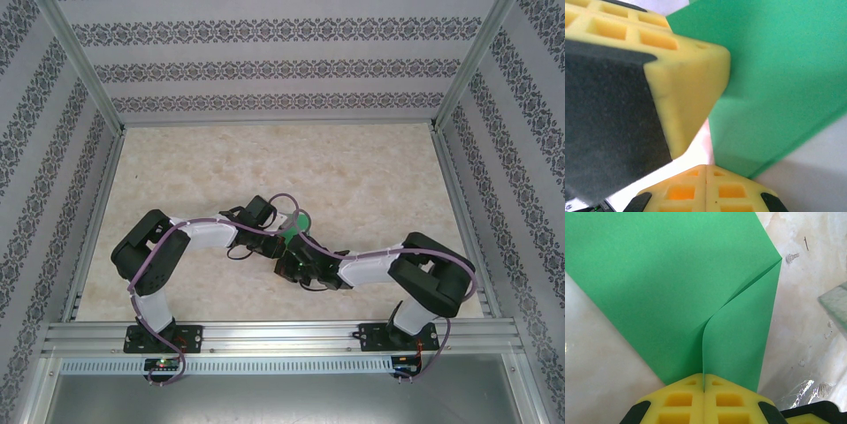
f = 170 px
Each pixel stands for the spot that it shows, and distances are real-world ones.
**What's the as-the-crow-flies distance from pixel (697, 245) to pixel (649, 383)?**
Roughly 72 mm in a straight line.

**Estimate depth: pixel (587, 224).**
The depth is 67 mm.

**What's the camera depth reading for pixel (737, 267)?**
It's roughly 99 mm from the lens.

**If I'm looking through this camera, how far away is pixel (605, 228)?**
It's 70 mm away.

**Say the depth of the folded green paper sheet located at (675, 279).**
Depth: 84 mm.

